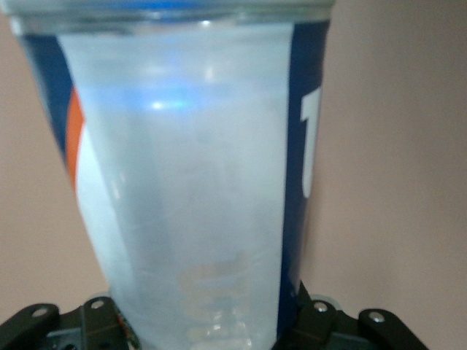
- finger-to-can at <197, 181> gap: 3 inches
